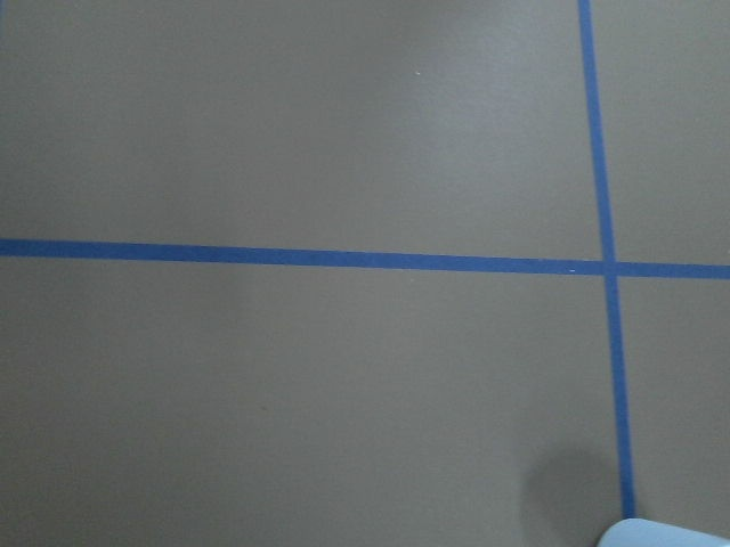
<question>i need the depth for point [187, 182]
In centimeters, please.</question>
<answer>32.0 centimeters</answer>
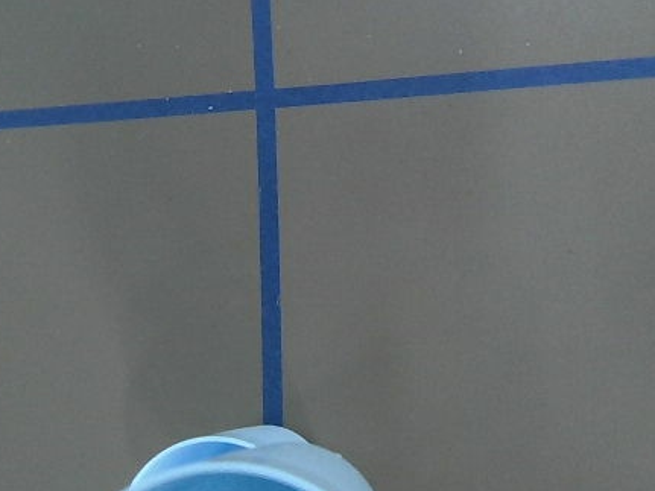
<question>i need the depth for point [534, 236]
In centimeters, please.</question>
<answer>32.9 centimeters</answer>
